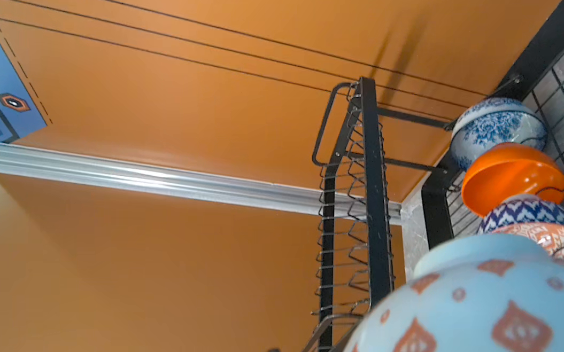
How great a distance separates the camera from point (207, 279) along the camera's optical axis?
803 mm

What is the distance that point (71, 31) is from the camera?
23.09 inches

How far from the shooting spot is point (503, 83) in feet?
1.34

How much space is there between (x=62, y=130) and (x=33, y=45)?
0.680 feet

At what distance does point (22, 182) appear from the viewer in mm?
853

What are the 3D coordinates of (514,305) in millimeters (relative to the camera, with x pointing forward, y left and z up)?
(67, -48, -25)

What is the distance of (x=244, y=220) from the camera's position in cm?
87.1

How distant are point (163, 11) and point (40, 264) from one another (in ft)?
1.72

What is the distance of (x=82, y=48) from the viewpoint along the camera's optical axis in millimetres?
612

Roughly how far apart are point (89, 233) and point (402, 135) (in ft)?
2.14

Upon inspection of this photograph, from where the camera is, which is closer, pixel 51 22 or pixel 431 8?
pixel 431 8

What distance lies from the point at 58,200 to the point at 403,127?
28.03 inches

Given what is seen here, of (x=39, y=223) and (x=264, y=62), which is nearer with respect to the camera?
(x=264, y=62)

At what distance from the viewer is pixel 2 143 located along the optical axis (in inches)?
33.42

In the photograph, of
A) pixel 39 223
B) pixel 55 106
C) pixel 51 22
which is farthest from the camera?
pixel 39 223

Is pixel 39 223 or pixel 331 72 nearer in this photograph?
pixel 331 72

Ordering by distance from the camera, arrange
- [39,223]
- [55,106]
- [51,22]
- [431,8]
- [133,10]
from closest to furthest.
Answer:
[431,8]
[133,10]
[51,22]
[55,106]
[39,223]

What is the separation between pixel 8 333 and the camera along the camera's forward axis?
0.73 meters

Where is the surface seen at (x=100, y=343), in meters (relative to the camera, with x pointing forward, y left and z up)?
(0.731, 0.307, -0.277)

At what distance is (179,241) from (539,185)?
698mm

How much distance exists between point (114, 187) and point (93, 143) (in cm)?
10.0

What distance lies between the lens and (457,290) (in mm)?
77

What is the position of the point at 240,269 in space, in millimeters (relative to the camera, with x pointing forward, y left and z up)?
(817, 79, -187)
